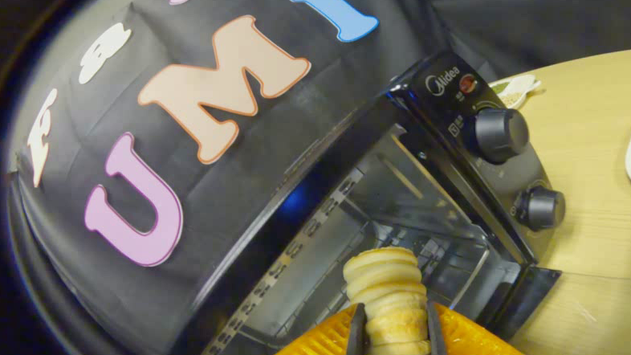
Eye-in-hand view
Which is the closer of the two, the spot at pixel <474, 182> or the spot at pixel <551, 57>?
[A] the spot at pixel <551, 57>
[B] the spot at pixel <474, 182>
[B]
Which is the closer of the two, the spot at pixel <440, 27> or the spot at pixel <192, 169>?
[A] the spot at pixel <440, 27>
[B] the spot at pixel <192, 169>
[B]
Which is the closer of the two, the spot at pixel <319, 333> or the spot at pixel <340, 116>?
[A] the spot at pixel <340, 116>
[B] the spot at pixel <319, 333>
[B]
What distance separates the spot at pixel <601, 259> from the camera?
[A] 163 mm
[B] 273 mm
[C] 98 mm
[C]
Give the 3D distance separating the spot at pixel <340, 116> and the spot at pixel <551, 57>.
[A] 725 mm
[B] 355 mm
[A]
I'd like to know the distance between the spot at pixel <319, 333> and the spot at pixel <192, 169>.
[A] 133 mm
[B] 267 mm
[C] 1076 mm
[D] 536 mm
[D]
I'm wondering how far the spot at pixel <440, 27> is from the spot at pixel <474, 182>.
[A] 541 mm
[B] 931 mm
[B]
